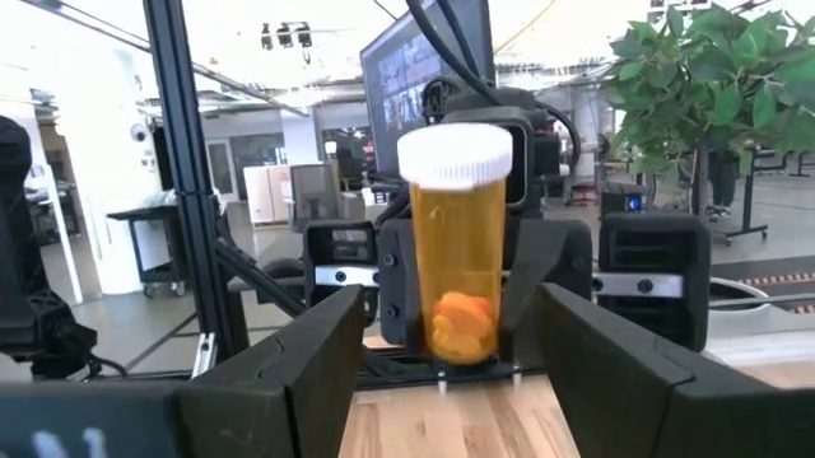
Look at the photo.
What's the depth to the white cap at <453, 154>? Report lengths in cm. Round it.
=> The depth is 9 centimetres.
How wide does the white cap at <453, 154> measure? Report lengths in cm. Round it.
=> roughly 3 centimetres
